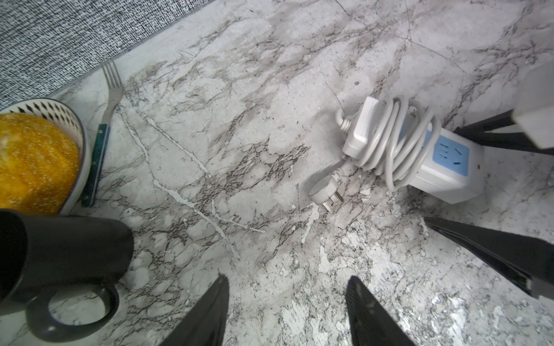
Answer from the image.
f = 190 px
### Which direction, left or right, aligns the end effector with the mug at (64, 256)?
It's left for the mug at (64, 256).

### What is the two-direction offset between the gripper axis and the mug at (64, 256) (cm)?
Shift 19.0 cm to the left and 4.6 cm down.

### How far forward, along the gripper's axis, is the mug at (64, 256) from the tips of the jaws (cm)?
That'd be 5.8 cm.

